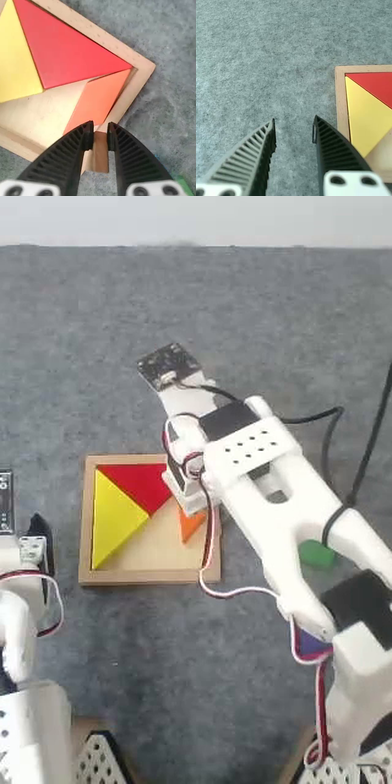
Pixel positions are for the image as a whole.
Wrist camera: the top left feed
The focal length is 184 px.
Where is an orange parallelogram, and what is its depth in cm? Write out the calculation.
Position in the image: (100, 98)
Edges: (81, 94), (111, 108)
Apparent span = √((111 − 81)² + (108 − 94)²) = 33 px
Actual span ≈ 2.6 cm
Distance = focal length × actual span ÷ apparent span = 184 × 2.6 ÷ 33 = 14.5 cm
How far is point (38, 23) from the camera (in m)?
0.128
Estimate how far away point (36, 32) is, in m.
0.129
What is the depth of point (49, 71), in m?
0.136
